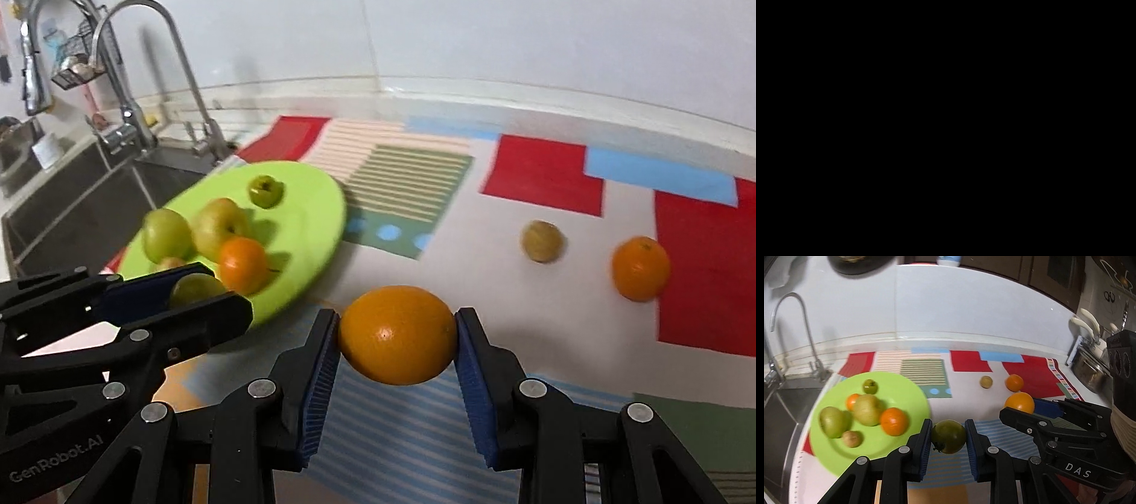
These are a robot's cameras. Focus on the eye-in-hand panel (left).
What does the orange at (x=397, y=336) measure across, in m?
0.036m
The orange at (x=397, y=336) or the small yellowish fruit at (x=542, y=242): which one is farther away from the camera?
the small yellowish fruit
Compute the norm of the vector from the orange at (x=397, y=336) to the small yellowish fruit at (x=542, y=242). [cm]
16.3cm
